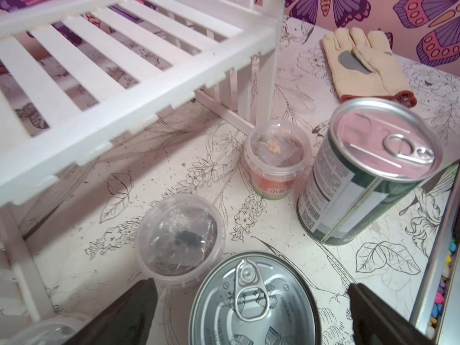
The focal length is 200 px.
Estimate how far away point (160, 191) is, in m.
0.25
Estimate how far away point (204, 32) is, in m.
0.21
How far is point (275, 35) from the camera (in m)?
0.18
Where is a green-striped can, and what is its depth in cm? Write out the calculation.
Pixel: (381, 150)
Edge pixels: (328, 130), (390, 207)
Size in the image = √((390 − 328)² + (207 − 130)²) = 99 px
Actual size ≈ 7.0 cm
Depth = focal length × actual size ÷ size in the image = 200 × 7.0 ÷ 99 = 14.1 cm
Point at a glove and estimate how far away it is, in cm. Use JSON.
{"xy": [367, 71], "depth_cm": 39.6}
